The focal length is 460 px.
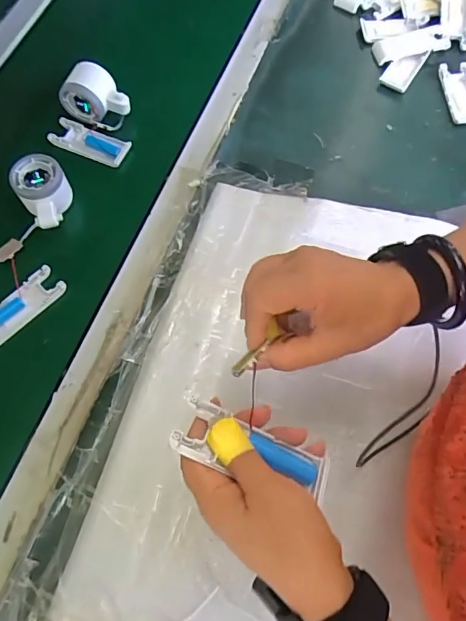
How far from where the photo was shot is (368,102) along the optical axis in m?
0.646

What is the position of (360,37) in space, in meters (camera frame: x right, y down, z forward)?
(0.192, -0.411, 0.690)

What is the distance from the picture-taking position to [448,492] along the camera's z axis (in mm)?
262

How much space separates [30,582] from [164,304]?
297 mm

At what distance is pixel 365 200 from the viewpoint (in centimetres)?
57.0

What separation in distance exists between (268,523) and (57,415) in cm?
30.6

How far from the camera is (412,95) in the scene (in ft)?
2.142

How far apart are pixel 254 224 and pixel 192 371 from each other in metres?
0.194

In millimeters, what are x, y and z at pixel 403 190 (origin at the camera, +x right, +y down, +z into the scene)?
(220, -155, 592)

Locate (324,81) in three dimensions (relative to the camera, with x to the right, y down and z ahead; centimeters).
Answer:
(13.1, -32.9, 65.8)

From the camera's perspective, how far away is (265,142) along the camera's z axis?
2.017 ft

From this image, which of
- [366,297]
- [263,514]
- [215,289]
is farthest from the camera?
[215,289]

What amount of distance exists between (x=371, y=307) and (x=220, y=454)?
0.134 m

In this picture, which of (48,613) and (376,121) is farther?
(376,121)

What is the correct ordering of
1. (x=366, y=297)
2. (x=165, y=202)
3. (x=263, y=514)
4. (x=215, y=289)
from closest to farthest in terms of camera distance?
(x=263, y=514) < (x=366, y=297) < (x=215, y=289) < (x=165, y=202)

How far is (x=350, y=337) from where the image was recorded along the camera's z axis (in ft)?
0.968

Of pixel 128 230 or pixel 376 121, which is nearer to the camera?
pixel 128 230

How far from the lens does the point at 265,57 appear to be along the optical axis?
0.664m

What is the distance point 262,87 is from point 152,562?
602 mm

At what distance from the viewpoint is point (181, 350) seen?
500 millimetres

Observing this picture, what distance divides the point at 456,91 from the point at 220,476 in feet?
2.072

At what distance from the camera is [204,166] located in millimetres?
597

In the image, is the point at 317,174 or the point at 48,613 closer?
the point at 48,613
